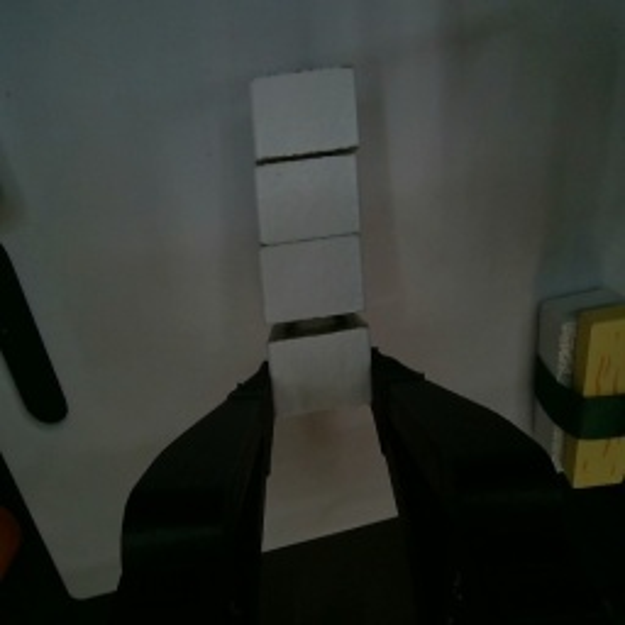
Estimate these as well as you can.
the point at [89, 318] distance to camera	19 cm
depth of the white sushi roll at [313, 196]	12 cm
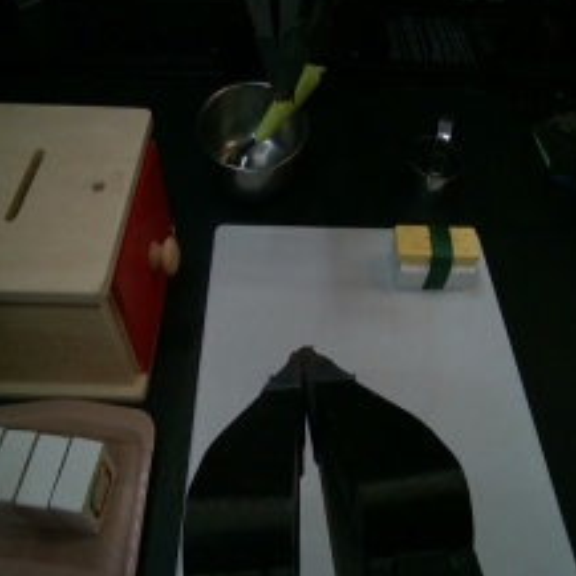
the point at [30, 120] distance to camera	35 cm
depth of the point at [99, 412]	32 cm
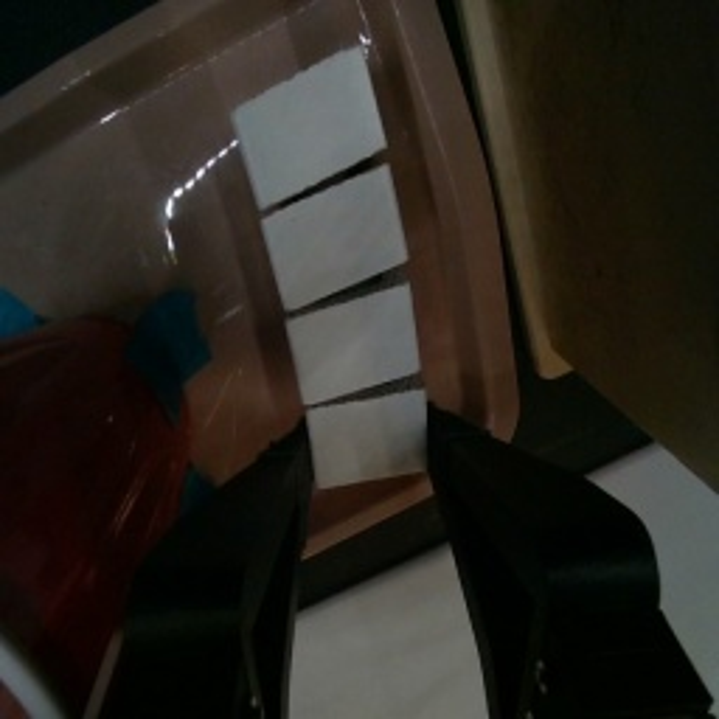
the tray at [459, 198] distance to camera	15 cm
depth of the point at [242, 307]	16 cm
